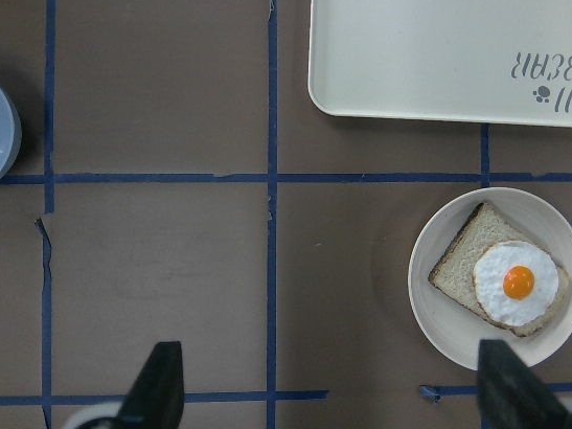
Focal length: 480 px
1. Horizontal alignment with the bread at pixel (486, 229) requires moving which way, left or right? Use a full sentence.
The lateral correction needed for the bread at pixel (486, 229) is to the right.
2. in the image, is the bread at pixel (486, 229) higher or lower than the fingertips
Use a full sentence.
In the image, the bread at pixel (486, 229) appears higher than the fingertips.
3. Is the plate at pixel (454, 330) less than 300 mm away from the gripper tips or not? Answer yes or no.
no
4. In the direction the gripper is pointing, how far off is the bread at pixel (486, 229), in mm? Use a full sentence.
The fingertips would come level with the bread at pixel (486, 229) after a forward move of 363 mm.
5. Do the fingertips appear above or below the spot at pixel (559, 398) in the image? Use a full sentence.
The fingertips appear above the spot at pixel (559, 398) in the image.
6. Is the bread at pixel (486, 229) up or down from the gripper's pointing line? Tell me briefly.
Go down.
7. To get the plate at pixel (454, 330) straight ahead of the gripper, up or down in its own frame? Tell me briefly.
Shift down.
